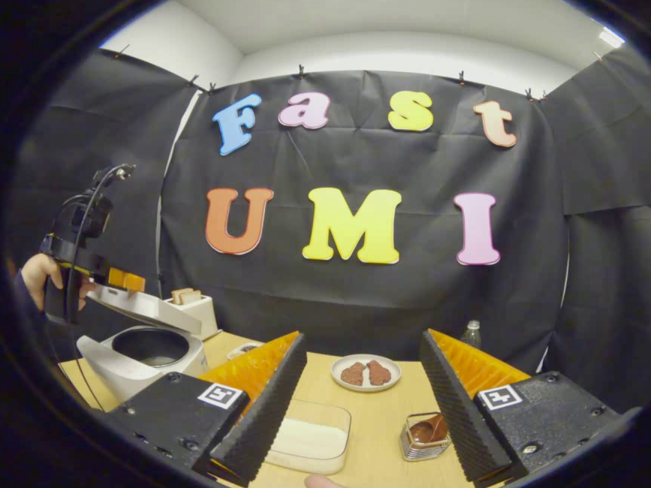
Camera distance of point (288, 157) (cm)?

92.5 centimetres

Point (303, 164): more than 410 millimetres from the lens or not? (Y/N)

Y

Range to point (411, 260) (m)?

0.819 metres

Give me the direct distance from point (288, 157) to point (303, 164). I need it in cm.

7.9 centimetres

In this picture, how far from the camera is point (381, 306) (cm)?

82.5 centimetres

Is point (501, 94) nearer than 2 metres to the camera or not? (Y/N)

Y

